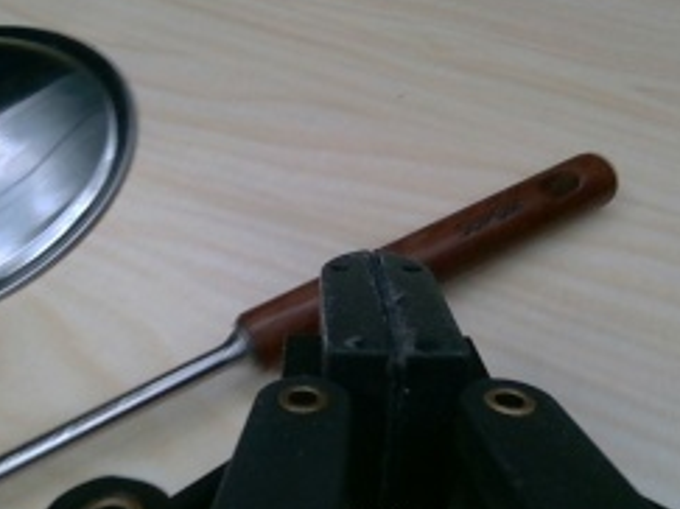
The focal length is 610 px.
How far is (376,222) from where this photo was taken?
0.200 m

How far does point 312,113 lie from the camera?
0.745ft

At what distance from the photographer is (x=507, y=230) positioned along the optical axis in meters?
0.183

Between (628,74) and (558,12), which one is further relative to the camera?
(558,12)

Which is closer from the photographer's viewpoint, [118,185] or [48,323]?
[48,323]

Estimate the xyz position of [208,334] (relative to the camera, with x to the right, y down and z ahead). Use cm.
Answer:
(-3.9, 2.4, 17.8)

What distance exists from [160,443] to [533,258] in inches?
4.81

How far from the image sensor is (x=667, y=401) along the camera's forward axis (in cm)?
16.6

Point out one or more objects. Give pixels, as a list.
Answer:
- spatula (423, 253)

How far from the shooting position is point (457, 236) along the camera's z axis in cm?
17.9

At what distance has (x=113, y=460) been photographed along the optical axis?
0.520 feet

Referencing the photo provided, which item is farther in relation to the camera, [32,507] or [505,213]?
[505,213]

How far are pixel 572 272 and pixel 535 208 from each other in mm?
23

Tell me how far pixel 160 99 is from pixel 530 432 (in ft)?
0.672

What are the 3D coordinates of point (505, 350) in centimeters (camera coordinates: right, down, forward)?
(4.6, 2.7, 17.5)

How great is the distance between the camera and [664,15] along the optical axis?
0.832 feet

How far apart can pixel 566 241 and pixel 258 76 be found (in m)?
0.130

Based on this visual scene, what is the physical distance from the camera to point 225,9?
0.263m
